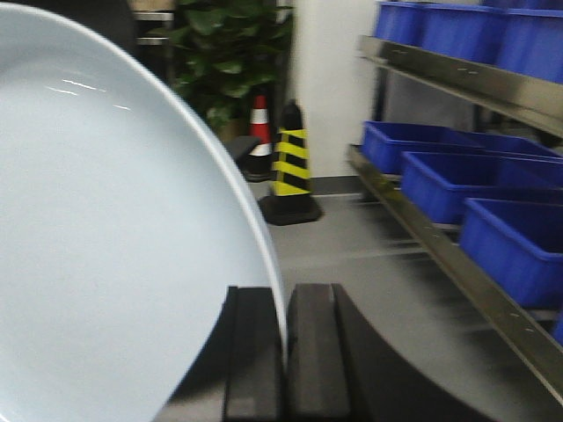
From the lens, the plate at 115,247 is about 5.7 in away.
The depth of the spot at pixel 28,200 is 5.8 in.
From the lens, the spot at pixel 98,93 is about 5.1 in away.
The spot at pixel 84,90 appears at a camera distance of 5.1 in.
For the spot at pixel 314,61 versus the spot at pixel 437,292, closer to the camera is the spot at pixel 437,292.
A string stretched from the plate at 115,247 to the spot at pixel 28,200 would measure 1.4 in.
